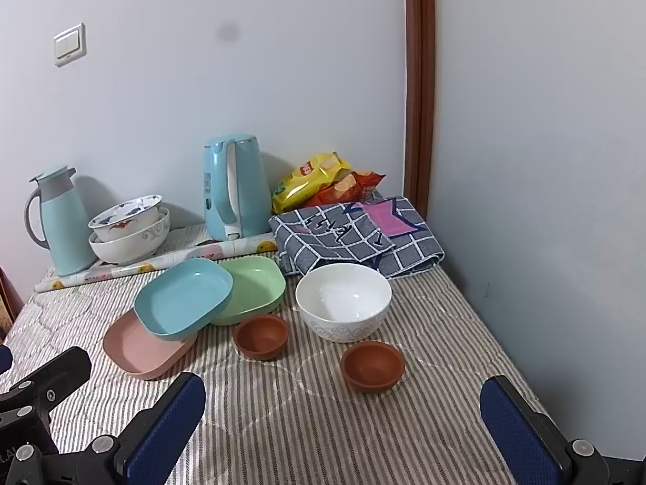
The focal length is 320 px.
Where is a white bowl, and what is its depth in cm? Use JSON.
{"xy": [343, 300], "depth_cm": 45.4}
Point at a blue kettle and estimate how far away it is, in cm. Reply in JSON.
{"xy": [238, 205], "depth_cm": 57.6}
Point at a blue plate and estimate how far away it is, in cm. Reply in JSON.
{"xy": [174, 305], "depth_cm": 42.9}
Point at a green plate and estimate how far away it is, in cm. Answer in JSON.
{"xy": [259, 286], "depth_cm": 51.8}
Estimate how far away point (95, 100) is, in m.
0.486
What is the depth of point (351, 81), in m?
0.641
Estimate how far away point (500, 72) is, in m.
0.421
